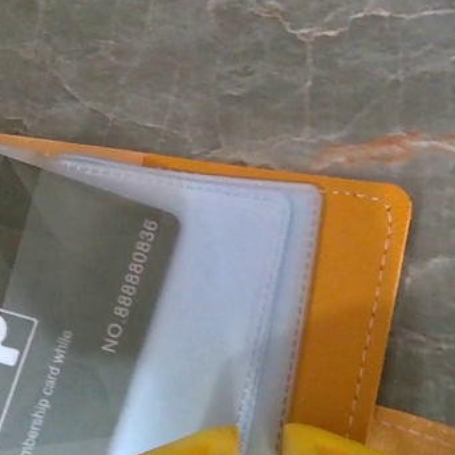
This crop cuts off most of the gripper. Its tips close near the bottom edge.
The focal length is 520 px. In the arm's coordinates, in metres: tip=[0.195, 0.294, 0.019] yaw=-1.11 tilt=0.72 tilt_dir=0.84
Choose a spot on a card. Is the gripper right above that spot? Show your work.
Card: pixel (4, 341)
Where the gripper would land: (263, 450)
Error right in the image ~ -0.045 m
Error up in the image ~ 0.019 m
Image right, in the arm's axes = (cos(yaw), sin(yaw)) = (cos(-1.11), sin(-1.11)) = (0.445, -0.896)
Image up, in the arm's axes = (-sin(yaw), cos(yaw)) = (0.896, 0.445)
Move = error right * image right + error up * image up = -0.045 * (0.445, -0.896) + 0.019 * (0.896, 0.445) = (-0.003, 0.049) m
Target = tip + move = (0.195, 0.294) + (-0.003, 0.049) = (0.192, 0.343) m
Length of the move = sqrt((-0.003)**2 + 0.049**2) = 0.049 m
Lined up (within 0.02 m)? 0.049 >= 0.02, so no
